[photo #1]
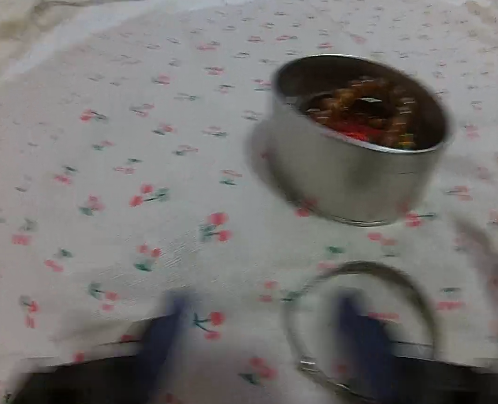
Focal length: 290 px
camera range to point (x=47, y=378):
5.8 cm
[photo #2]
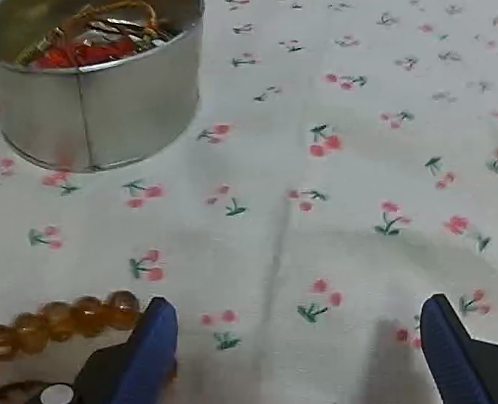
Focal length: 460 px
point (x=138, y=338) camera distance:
9.7 cm
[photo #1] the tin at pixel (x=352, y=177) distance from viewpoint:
11.6 cm
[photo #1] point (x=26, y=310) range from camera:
10.7 cm
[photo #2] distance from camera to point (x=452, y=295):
14.1 cm
